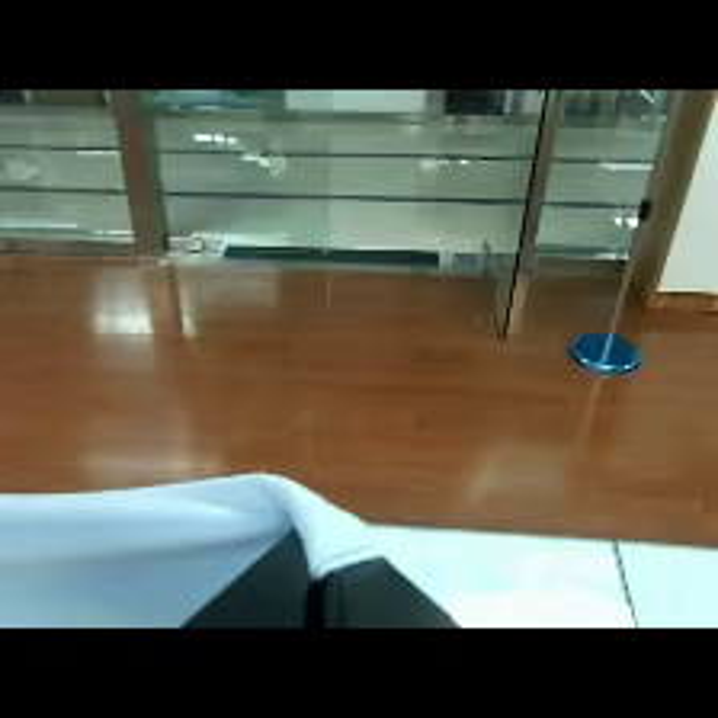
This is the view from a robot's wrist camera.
Compute the depth of the spot at <402, 591> in camera coordinates. Roughly is fine. Don't use digits.
Six inches.

Give me the range from the camera to the spot at <242, 591>. Roughly is fine. Don't use digits.
Six inches.

